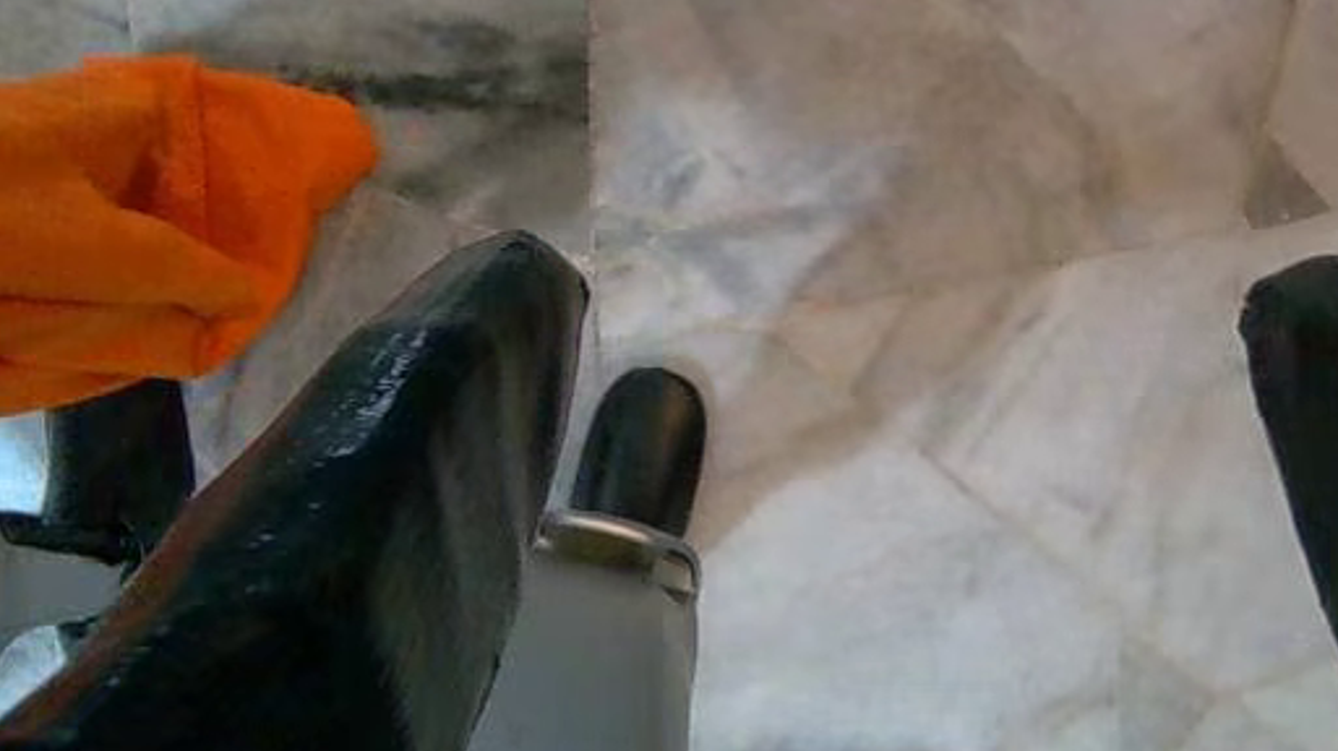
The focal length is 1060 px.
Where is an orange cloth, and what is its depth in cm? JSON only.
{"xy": [165, 186], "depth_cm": 56.1}
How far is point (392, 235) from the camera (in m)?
0.623
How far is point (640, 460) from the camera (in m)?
0.598
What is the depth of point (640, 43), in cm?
63.6
